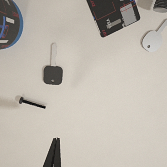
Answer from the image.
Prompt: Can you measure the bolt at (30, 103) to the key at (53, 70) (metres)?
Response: 0.055 m

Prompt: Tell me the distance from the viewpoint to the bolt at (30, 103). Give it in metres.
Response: I'd say 0.208 m.

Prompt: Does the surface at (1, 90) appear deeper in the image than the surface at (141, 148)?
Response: No

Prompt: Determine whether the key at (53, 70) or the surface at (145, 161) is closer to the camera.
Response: It looks like the key at (53, 70) is nearer.

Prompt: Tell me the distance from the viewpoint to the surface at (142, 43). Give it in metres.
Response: Approximately 0.204 m.

